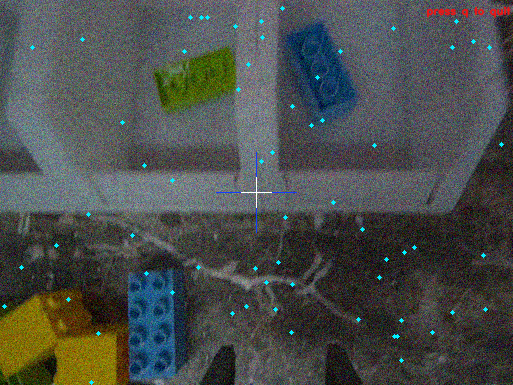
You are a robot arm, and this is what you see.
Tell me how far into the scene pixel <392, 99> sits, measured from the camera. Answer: approximately 203 millimeters
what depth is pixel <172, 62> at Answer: approximately 233 millimeters
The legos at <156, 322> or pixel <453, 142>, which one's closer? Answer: pixel <453, 142>
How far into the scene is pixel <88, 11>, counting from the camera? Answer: approximately 178 millimeters
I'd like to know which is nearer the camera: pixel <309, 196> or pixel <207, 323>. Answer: pixel <309, 196>
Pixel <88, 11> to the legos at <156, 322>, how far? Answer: approximately 189 millimeters
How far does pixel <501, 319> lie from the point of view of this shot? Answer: approximately 167 millimeters
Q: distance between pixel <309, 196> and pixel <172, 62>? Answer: approximately 162 millimeters
